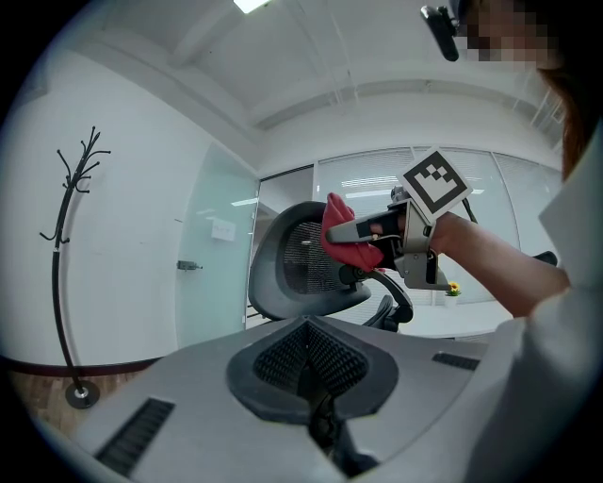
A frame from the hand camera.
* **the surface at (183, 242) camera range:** 1.09 m
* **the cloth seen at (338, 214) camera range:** 0.21 m
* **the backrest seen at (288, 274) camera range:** 0.20 m
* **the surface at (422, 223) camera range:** 0.13 m
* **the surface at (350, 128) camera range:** 1.52 m
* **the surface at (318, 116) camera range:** 1.79 m
